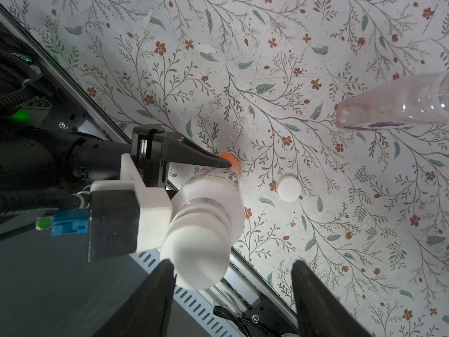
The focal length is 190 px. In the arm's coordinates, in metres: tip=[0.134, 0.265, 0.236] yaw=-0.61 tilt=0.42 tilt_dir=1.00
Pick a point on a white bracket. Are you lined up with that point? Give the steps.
White bracket: pixel (152, 204)
Going straight down, the gripper lands at: (234, 262)
Offset right in the image ≈ -0.052 m
Offset up in the image ≈ 0.026 m
Image right, in the arm's axes = (cos(yaw), sin(yaw)) = (cos(-0.61), sin(-0.61)) = (0.820, -0.573)
Image up, in the arm's axes = (-sin(yaw), cos(yaw)) = (0.573, 0.820)
Move = offset right * image right + offset up * image up = -0.052 * (0.820, -0.573) + 0.026 * (0.573, 0.820) = (-0.028, 0.051) m
Target = tip + move = (0.134, 0.265) + (-0.028, 0.051) = (0.106, 0.316) m
Distance to move = sqrt((-0.028)^2 + 0.051^2) = 0.058 m
Lined up (within 0.02 m)? 0.058 >= 0.02, so no
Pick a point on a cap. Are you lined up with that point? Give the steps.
Cap: pixel (195, 259)
Going straight down, the gripper lands at: (234, 262)
Offset right in the image ≈ -0.021 m
Offset up in the image ≈ 0.002 m
Image right, in the arm's axes = (cos(yaw), sin(yaw)) = (cos(-0.61), sin(-0.61)) = (0.820, -0.573)
Image up, in the arm's axes = (-sin(yaw), cos(yaw)) = (0.573, 0.820)
Move = offset right * image right + offset up * image up = -0.021 * (0.820, -0.573) + 0.002 * (0.573, 0.820) = (-0.016, 0.014) m
Target = tip + move = (0.134, 0.265) + (-0.016, 0.014) = (0.118, 0.279) m
Distance to move = sqrt((-0.016)^2 + 0.014^2) = 0.021 m
Lined up (within 0.02 m)? 0.021 >= 0.02, so no
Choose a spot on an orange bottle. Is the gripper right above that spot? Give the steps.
Orange bottle: pixel (210, 201)
Going straight down, the gripper lands at: (234, 262)
Offset right in the image ≈ -0.017 m
Offset up in the image ≈ 0.026 m
Image right, in the arm's axes = (cos(yaw), sin(yaw)) = (cos(-0.61), sin(-0.61)) = (0.820, -0.573)
Image up, in the arm's axes = (-sin(yaw), cos(yaw)) = (0.573, 0.820)
Move = offset right * image right + offset up * image up = -0.017 * (0.820, -0.573) + 0.026 * (0.573, 0.820) = (0.001, 0.031) m
Target = tip + move = (0.134, 0.265) + (0.001, 0.031) = (0.135, 0.296) m
Distance to move = sqrt(0.001^2 + 0.031^2) = 0.031 m
Lined up (within 0.02 m)? 0.031 >= 0.02, so no
